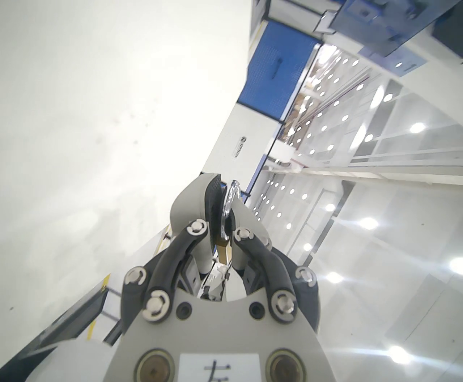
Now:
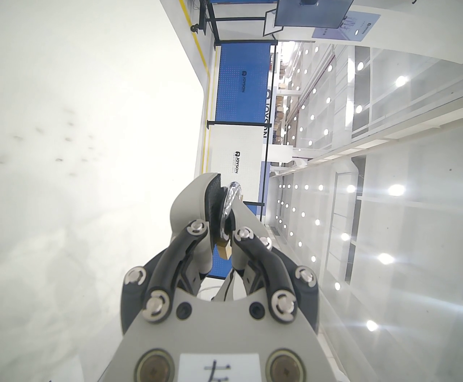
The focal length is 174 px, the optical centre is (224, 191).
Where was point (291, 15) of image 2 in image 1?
[348, 24]
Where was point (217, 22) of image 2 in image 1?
out of view
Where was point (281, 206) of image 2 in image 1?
[262, 200]
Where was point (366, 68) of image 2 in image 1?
[392, 102]
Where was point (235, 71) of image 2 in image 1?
[271, 54]
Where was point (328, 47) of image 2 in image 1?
[366, 66]
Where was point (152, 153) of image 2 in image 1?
[192, 140]
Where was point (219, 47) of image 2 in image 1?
[265, 23]
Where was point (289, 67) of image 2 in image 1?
[322, 69]
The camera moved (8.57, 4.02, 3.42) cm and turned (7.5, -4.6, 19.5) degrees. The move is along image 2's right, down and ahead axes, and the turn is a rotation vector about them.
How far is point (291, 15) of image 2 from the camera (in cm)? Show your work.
In image 1: (348, 24)
Lens distortion: too large to triangulate
Depth ≈ 191.2 cm
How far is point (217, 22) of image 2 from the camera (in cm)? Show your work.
In image 1: out of view, so can't triangulate
Depth ≈ 267.1 cm
